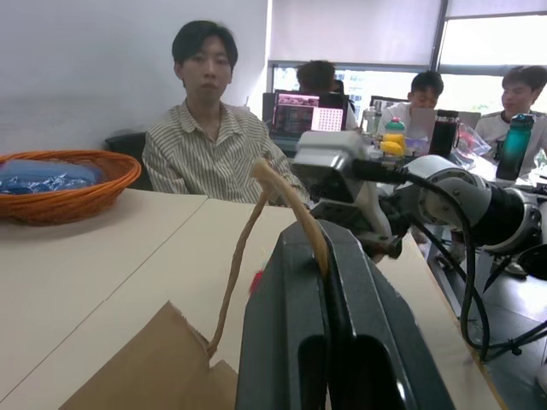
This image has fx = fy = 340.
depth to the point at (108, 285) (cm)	43.5
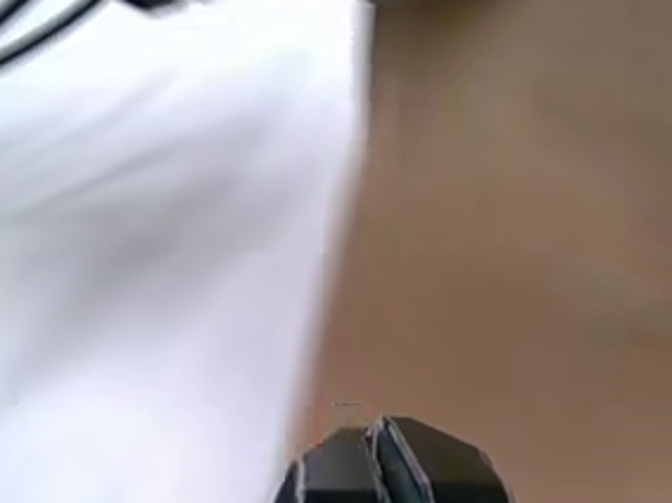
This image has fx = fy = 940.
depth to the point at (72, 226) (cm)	29.6
